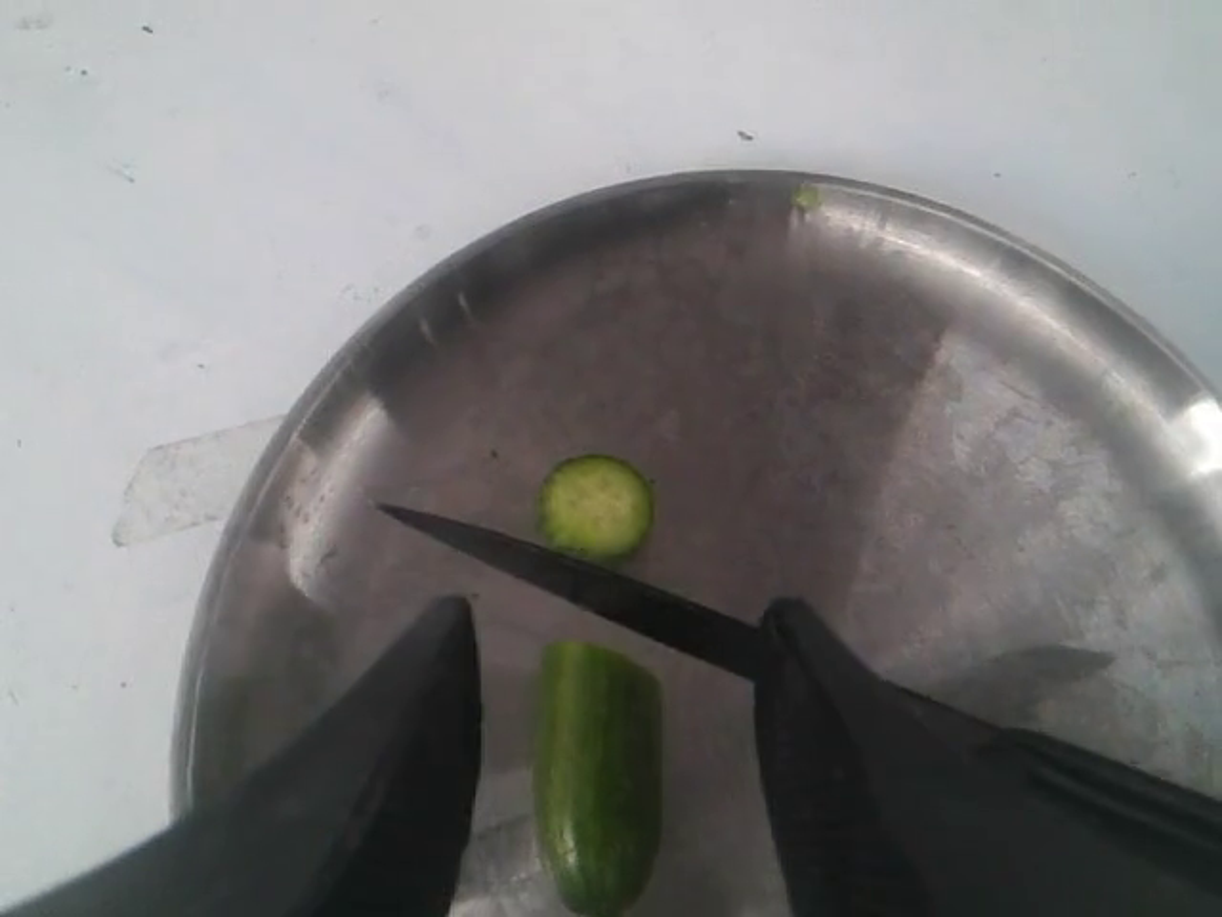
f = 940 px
Question: how far away is the vegetable from the camera in this shot
Answer in inches. Tell me briefly.
Answer: Somewhere near 6.7 in.

Question: Teleop here, how wide is the cut round slice so I can set the jaws? Answer in inches. Tell me briefly.
Answer: About 1.0 in.

Question: Which is more close to camera, the cut round slice or the plate? Tell me briefly.
Answer: Going with the cut round slice.

Question: Along the viewing direction, how far away is the blade? Answer in inches. Tell me briefly.
Answer: Around 8.1 in.

Question: What is the direct line distance between the vegetable at (598, 765) and the blade at (573, 579)? Answer in inches. Tell me briefly.
Answer: Around 1.8 in.

